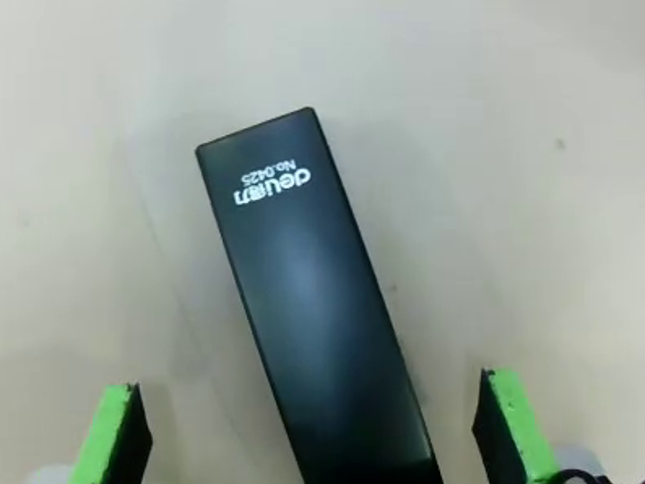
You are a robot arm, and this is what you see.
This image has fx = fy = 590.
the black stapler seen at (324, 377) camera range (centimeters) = 11.6
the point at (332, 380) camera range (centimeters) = 11.6
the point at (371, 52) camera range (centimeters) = 15.3
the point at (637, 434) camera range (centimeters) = 16.3
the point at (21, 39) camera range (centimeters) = 15.0
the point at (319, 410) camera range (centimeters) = 11.6
